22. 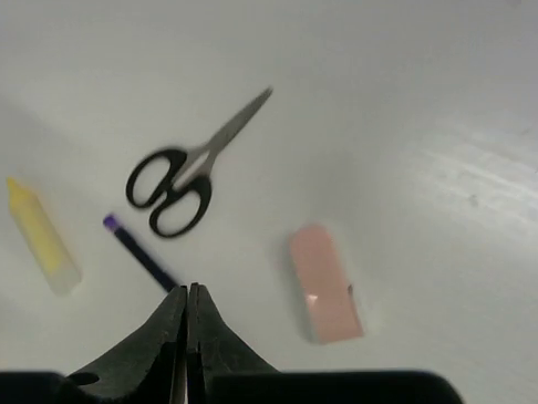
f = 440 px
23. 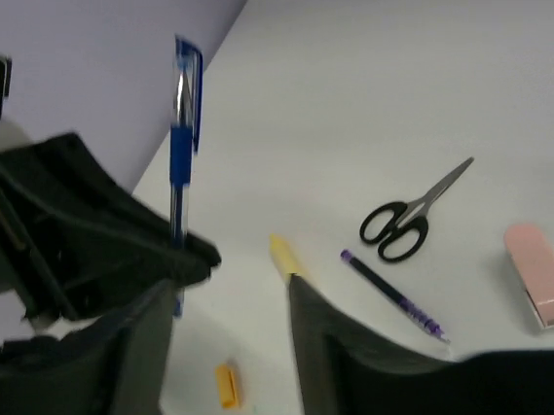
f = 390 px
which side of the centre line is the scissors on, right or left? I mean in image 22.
Left
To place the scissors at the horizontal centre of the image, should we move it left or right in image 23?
Left
